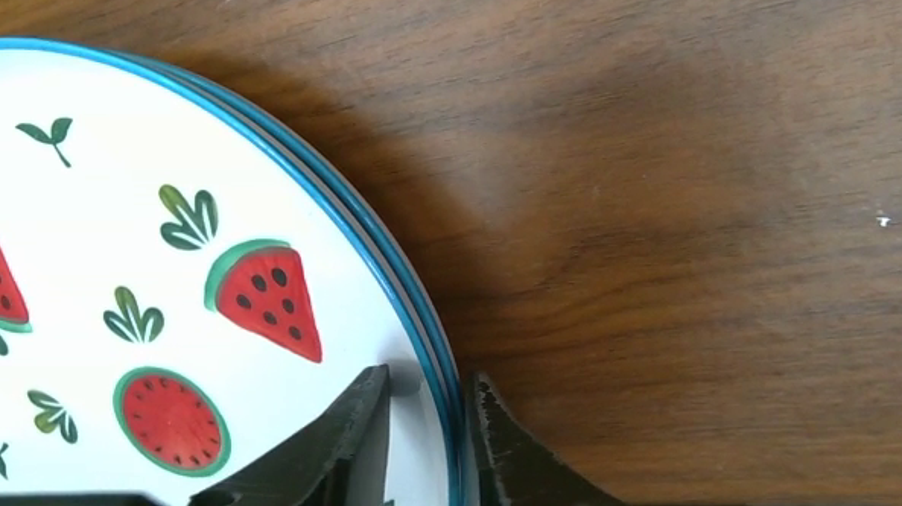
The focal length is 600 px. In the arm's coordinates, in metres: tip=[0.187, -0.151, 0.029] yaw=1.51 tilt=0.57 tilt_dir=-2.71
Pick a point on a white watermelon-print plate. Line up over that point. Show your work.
White watermelon-print plate: pixel (161, 280)
Spot straight below the gripper: (427, 383)
Gap right in the picture ≈ -0.080 m
Gap up in the picture ≈ 0.018 m
Picture right, in the arm's axes = (cos(yaw), sin(yaw)) = (cos(1.51), sin(1.51)) = (0.061, 0.998)
Picture up, in the arm's axes = (-sin(yaw), cos(yaw)) = (-0.998, 0.061)
Move = gap right × picture right + gap up × picture up = -0.080 × (0.061, 0.998) + 0.018 × (-0.998, 0.061) = (-0.023, -0.079) m
Goal = tip + move = (0.187, -0.151) + (-0.023, -0.079) = (0.164, -0.230) m
Distance to move = √((-0.023)² + (-0.079)²) = 0.082 m
Lined up already (within 0.02 m)? 0.082 ≥ 0.02, so no
